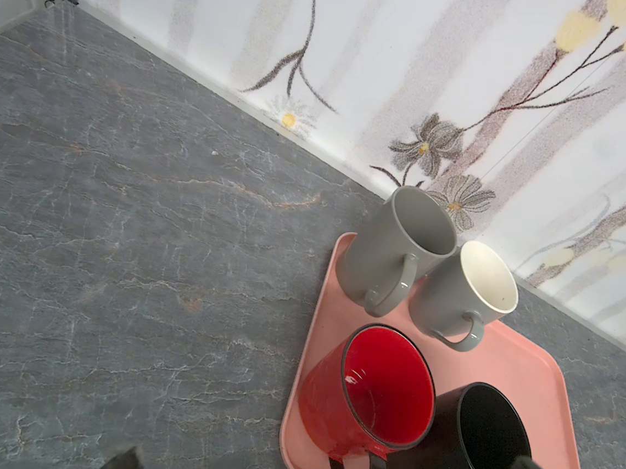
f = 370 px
### How far does the tall grey mug near (418, 220) extend at its longest in inches?
5.1

### What would you say the width of the tall grey mug near (418, 220) is in inches?
2.9

### The tall grey mug near (418, 220) or the pink tray, which one's closer?
tall grey mug

